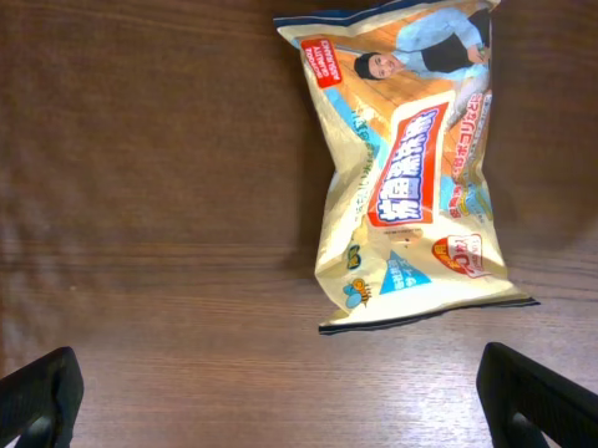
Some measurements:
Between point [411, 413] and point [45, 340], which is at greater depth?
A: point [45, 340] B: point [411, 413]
B

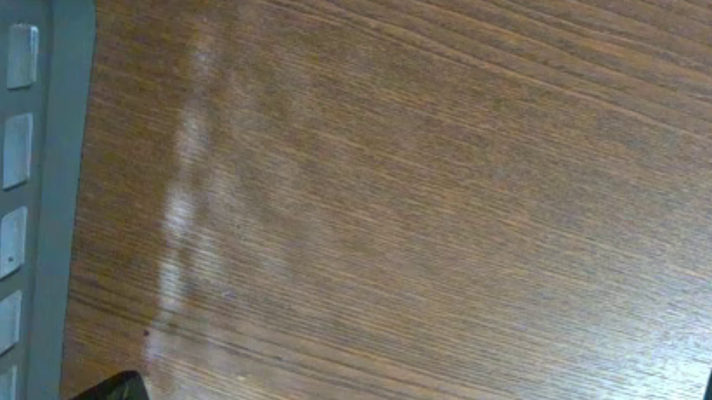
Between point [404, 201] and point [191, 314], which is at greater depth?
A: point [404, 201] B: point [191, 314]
B

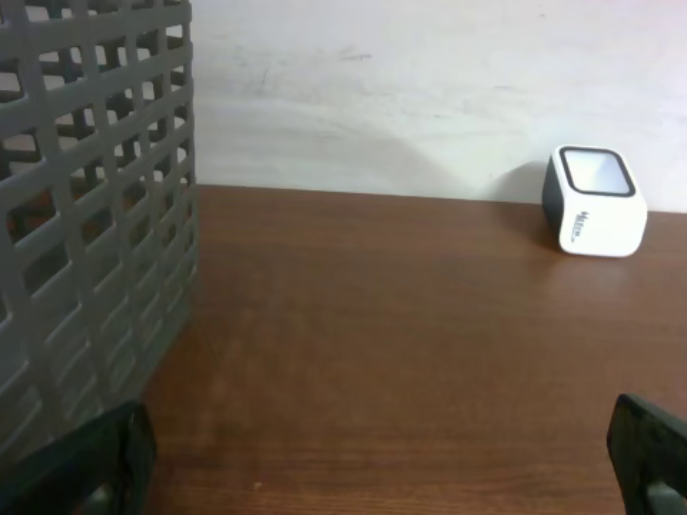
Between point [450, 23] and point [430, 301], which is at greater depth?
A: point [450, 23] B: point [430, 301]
A

